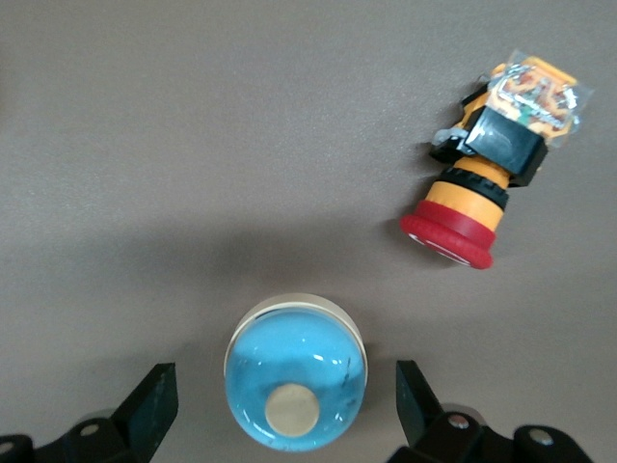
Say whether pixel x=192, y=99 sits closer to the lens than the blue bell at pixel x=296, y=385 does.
No

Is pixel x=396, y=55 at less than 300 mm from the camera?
Yes

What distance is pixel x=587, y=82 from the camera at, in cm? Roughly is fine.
16 cm

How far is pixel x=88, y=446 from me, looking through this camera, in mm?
96 mm

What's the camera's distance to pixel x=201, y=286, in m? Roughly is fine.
0.17 m

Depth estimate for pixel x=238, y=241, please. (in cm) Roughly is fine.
17 cm

